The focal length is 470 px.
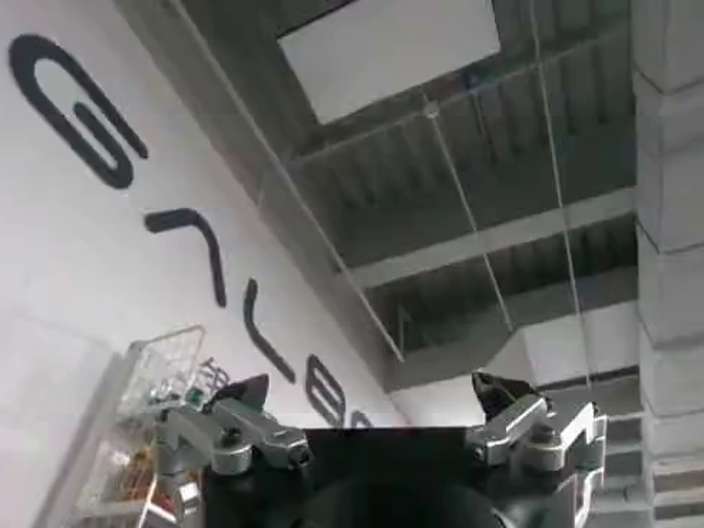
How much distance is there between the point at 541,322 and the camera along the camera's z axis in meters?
2.160

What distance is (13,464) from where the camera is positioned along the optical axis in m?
0.555

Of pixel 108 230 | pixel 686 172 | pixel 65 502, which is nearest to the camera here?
pixel 65 502

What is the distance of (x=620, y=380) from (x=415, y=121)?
1.723 m

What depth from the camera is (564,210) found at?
1.847 meters

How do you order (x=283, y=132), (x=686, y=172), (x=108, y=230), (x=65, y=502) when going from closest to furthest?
(x=65, y=502) → (x=108, y=230) → (x=686, y=172) → (x=283, y=132)

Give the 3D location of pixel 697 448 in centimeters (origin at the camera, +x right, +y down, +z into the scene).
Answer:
(157.9, 84.1, 210.8)

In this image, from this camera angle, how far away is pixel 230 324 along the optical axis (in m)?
1.105

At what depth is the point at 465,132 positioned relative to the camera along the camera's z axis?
1843mm

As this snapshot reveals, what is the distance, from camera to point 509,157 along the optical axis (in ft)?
6.270

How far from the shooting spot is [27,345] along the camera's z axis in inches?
24.29

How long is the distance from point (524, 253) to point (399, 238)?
0.592 meters

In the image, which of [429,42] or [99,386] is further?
[429,42]

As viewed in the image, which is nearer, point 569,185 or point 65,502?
point 65,502

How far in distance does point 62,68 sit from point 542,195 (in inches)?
65.59

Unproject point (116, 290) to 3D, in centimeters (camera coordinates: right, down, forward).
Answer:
(-40.5, 4.6, 79.7)

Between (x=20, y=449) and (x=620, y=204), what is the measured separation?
1.971m

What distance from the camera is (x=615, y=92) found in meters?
1.719

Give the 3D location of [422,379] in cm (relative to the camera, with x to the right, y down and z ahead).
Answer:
(33.0, 54.3, 219.9)

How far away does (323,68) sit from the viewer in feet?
4.439

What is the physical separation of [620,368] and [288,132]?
6.399 ft

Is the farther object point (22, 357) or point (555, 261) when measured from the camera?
point (555, 261)

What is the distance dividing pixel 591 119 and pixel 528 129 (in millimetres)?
237
